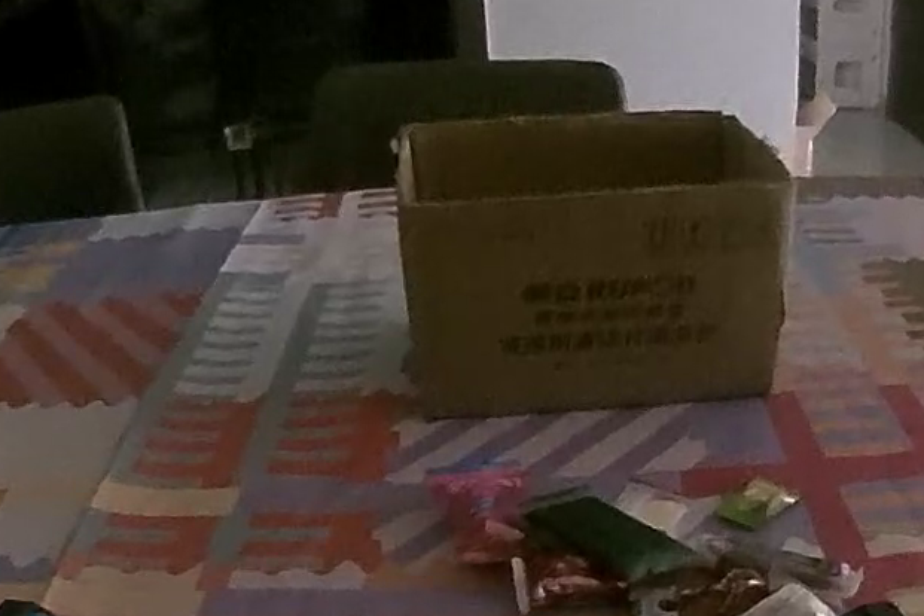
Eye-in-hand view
how wide the box at pixel 585,261 is?
A) 0.226 m
B) 0.418 m
A
I want the one farther from the camera, the box at pixel 585,261 or the green packet at pixel 585,523.
A) the box
B) the green packet
A
